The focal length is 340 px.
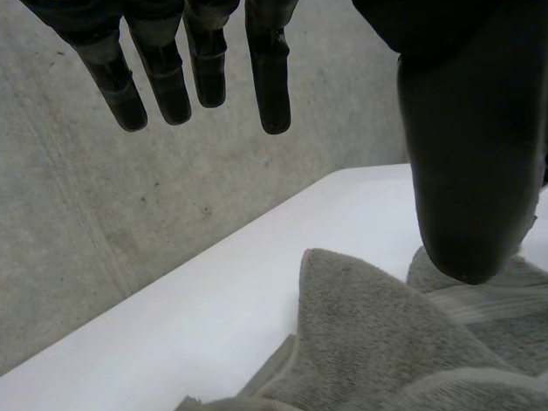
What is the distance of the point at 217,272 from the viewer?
62.1cm

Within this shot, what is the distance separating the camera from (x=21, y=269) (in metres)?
0.525

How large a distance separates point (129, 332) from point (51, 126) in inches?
13.93

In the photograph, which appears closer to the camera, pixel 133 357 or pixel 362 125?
pixel 133 357

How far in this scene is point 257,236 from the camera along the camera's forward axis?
727mm

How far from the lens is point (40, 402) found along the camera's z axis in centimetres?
43.1

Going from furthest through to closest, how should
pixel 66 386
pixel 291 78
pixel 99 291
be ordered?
pixel 291 78 → pixel 99 291 → pixel 66 386

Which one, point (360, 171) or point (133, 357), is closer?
point (133, 357)

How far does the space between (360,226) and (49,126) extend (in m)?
0.553

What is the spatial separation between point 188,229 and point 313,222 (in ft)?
0.847

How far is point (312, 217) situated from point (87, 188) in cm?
43.2

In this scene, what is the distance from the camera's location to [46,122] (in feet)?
1.789

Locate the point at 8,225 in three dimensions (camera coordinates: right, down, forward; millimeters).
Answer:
(-404, 31, 514)

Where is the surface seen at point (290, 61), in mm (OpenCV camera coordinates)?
(42, -372, 886)

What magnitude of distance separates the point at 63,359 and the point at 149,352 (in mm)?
154

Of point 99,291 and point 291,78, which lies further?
point 291,78

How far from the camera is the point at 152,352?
1.512ft

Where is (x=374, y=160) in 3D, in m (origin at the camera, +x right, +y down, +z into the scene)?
(0.335, -0.148, 1.140)

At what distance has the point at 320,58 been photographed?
0.965m

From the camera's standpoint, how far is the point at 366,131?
1.116 metres

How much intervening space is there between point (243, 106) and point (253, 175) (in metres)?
0.163

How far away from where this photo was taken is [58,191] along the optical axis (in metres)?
0.556

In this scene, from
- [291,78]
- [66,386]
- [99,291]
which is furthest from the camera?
[291,78]
